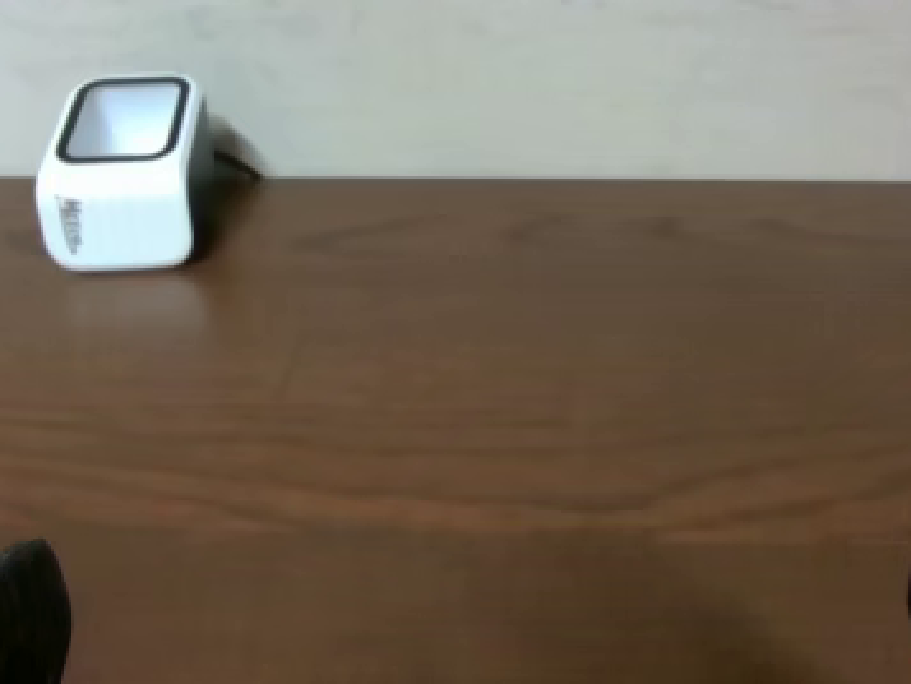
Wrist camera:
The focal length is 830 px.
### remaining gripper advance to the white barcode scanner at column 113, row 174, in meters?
0.38 m more.

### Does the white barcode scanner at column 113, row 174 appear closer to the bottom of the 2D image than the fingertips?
No.

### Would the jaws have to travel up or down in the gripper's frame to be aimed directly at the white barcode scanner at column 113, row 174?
It's down.

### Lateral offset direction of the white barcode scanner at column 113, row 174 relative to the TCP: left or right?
From what I can see, left.

